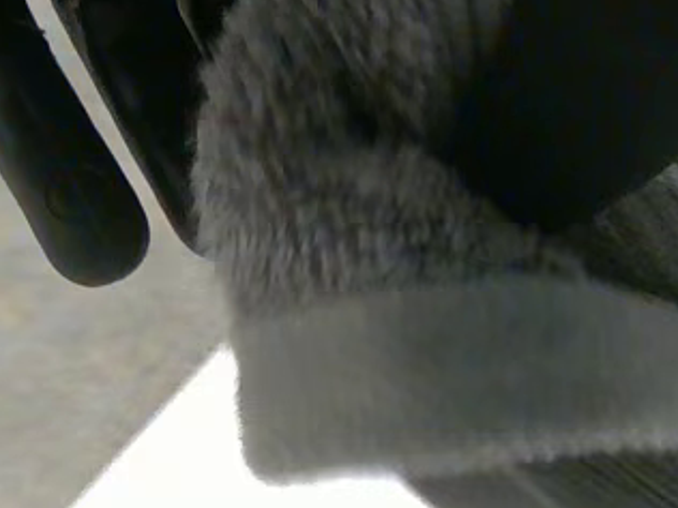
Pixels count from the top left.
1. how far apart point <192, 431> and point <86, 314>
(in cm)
12.3
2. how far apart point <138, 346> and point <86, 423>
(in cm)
7.2
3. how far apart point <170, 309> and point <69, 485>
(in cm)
15.9
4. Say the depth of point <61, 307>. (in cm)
63.1
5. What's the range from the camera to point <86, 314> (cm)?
64.1
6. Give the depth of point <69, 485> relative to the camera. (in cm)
65.5
